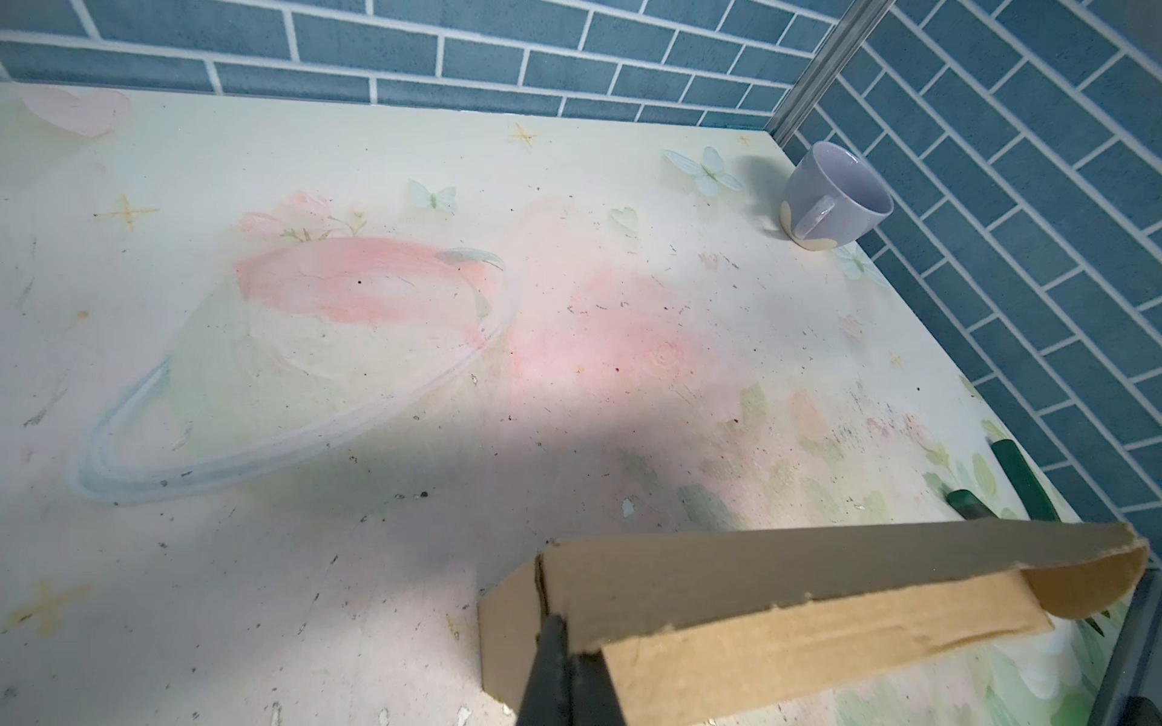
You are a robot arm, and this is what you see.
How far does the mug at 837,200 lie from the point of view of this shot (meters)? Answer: about 0.457 meters
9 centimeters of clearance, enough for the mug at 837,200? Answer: nope
